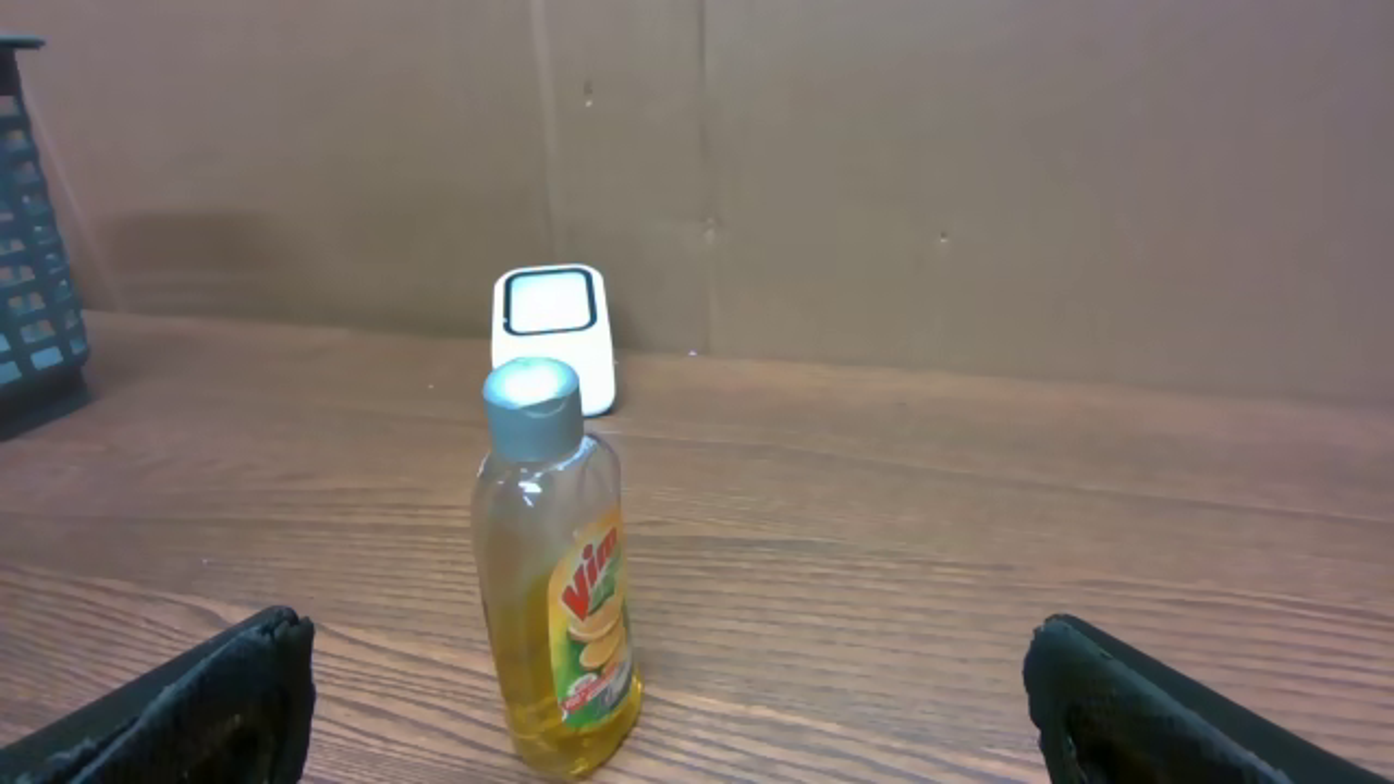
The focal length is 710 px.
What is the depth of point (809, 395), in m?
0.574
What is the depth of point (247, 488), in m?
0.472
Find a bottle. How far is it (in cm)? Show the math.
Pixel: (549, 532)
Edge pixels: (481, 574), (624, 559)
Apparent span = sqrt((624 - 481)^2 + (574 - 559)^2) = 144 px
Physical span: about 5.0 cm
Depth = focal length * physical span / apparent span = 710 * 5.0 / 144 = 24.7 cm
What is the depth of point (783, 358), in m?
0.641
